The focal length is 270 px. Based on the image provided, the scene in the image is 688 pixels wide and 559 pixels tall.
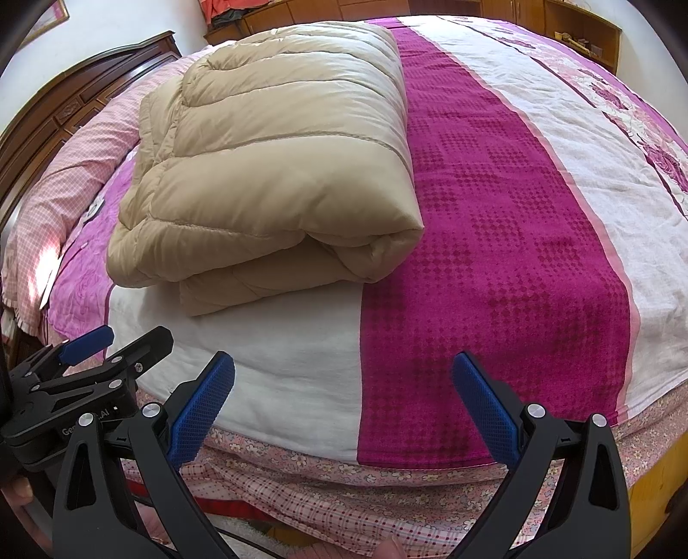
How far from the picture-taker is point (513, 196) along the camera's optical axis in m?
0.170

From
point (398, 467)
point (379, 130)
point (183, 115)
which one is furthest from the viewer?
point (183, 115)

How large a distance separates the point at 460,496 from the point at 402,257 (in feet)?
0.580

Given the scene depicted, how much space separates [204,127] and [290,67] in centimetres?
6.6

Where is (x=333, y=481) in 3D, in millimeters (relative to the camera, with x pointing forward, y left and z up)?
(148, 5, -139)

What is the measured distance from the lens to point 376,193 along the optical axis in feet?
0.305

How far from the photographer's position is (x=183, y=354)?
184 mm

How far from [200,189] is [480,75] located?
17.35 inches

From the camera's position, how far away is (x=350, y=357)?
141 millimetres

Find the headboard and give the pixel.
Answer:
(65, 116)

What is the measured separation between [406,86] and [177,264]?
0.378 meters

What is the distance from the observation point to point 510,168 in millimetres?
182

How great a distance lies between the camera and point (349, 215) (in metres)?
0.096

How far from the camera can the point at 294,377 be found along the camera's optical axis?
0.492 feet

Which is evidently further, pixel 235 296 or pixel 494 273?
pixel 235 296

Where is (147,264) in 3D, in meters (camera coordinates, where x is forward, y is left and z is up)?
(0.131, 0.119, 0.011)

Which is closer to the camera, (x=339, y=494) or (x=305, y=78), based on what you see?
(x=305, y=78)

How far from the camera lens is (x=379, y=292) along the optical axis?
146 millimetres
